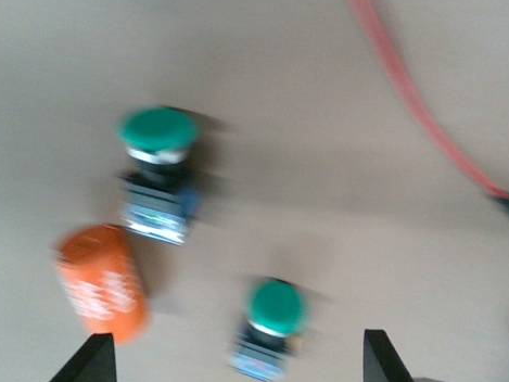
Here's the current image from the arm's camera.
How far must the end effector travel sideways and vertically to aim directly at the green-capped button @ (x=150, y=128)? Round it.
Left by 5 cm, up by 9 cm.
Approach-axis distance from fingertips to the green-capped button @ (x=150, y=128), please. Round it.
Approximately 7 cm.
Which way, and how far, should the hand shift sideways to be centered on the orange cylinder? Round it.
Left by 10 cm.
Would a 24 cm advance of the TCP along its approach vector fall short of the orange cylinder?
No.
